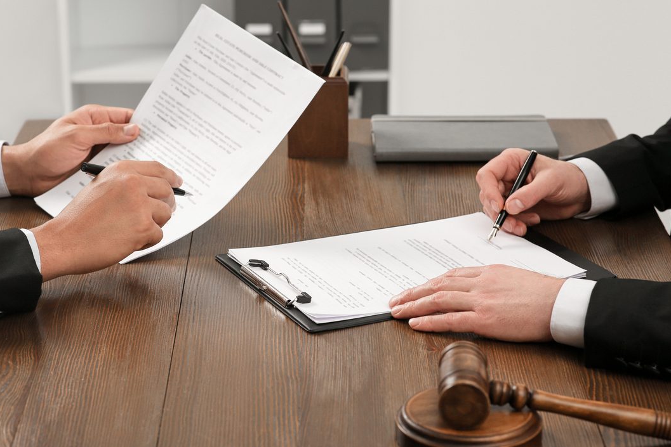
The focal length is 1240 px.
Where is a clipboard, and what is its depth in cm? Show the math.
Pixel: (378, 318)
Edges: (241, 280), (607, 271)
Size in pixels = √((607 - 241)² + (280 - 271)²) = 366 px
True size ≈ 34.8 cm
Depth = focal length × true size / size in pixels = 1240 × 34.8 / 366 = 117.9 cm
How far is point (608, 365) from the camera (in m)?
1.04
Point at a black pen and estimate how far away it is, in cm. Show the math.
Pixel: (100, 168)
Edges: (80, 165), (192, 194)
Size in pixels = √((192 - 80)² + (194 - 165)²) = 116 px
True size ≈ 12.0 cm
Depth = focal length × true size / size in pixels = 1240 × 12.0 / 116 = 128.3 cm
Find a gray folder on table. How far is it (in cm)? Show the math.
Pixel: (458, 137)
Edges: (374, 138), (552, 135)
Size in pixels = √((552 - 374)² + (138 - 135)²) = 178 px
True size ≈ 21.8 cm
Depth = focal length × true size / size in pixels = 1240 × 21.8 / 178 = 151.9 cm
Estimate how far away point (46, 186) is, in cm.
138.2
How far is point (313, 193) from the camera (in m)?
1.40
